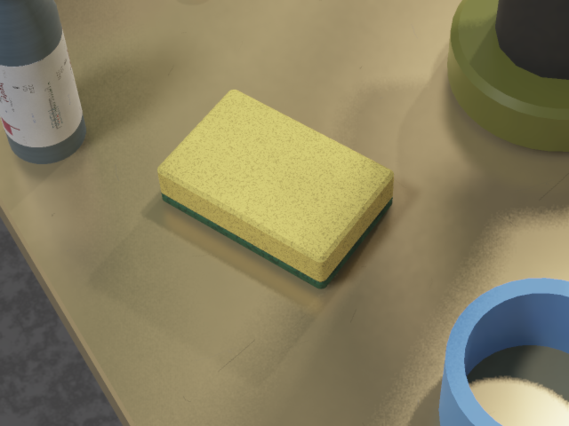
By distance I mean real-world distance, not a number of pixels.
How far is point (360, 248) away from point (295, 225)? Reply in plain English.
Answer: Point (295, 225) lies at a distance from point (360, 248) of about 4.3 cm.
Tell me the distance between point (372, 182) and the sponge at (276, 187). Reply in plain English.
Answer: Measured in 3D, the distance from point (372, 182) to the sponge at (276, 187) is 4.9 cm.
Would you say point (563, 286) or point (90, 3) is farther from the camera? Reply in plain English.
Answer: Ranking point (563, 286) and point (90, 3) by depth, the farther comes out as point (90, 3).
Looking at this photo, what's the depth of the sponge at (276, 187)? Reply in plain English.
Answer: From the lens, the sponge at (276, 187) is about 69.0 cm away.
Depth reading at point (319, 286)? Reply in plain English.
Answer: Seen from the camera, point (319, 286) lies at a depth of 68.2 cm.
